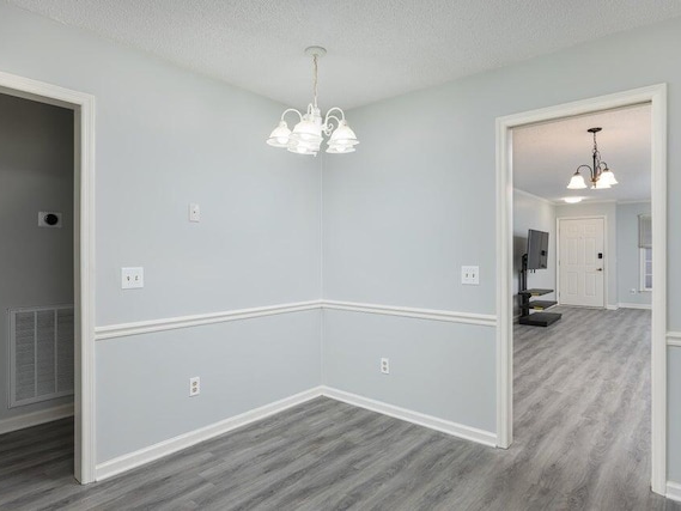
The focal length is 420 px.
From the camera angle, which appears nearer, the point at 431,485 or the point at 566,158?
the point at 431,485

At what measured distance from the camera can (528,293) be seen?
775 centimetres

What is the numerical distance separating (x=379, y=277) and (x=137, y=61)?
222 centimetres

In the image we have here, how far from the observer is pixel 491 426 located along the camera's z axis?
2805mm

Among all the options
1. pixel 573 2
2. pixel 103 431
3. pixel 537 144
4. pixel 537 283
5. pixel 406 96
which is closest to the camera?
pixel 573 2

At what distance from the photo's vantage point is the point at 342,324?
12.0ft

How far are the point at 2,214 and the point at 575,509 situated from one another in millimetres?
3963

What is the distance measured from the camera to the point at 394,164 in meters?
3.31

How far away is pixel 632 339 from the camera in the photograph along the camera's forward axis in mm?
6209

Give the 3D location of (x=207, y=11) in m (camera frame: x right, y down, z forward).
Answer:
(-0.67, -1.23, 2.13)

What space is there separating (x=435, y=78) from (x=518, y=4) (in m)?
0.91

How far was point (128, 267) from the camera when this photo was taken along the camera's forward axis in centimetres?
252

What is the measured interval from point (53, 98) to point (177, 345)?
1570mm

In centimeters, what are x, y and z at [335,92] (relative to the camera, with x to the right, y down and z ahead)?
(-3, -124, 322)

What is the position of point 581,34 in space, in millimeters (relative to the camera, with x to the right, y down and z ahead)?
(1337, -1230, 2320)

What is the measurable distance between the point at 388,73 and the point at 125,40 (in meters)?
1.62

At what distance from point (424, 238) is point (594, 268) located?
8342mm

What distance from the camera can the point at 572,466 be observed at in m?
2.52

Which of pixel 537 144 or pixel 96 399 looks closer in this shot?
pixel 96 399

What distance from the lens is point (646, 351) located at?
17.8 ft

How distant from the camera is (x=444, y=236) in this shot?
9.96 ft

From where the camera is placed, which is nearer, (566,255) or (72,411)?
(72,411)

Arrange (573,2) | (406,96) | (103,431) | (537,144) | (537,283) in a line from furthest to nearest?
(537,283) → (537,144) → (406,96) → (103,431) → (573,2)
